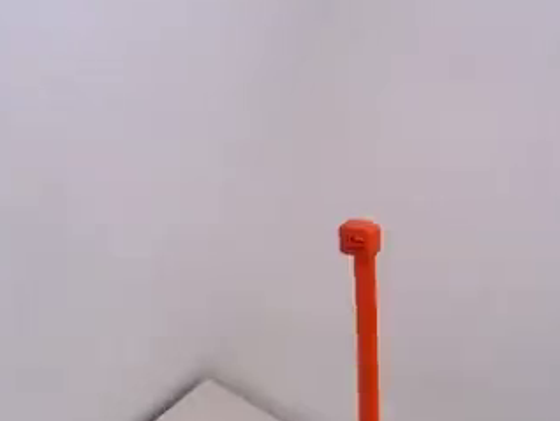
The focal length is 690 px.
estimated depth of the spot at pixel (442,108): 85.7 centimeters
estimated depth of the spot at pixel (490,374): 89.0 centimeters
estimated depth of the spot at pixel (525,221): 84.0 centimeters
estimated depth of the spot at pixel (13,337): 57.4 centimeters
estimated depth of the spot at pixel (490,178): 84.9 centimeters
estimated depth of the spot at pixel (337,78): 90.4 centimeters
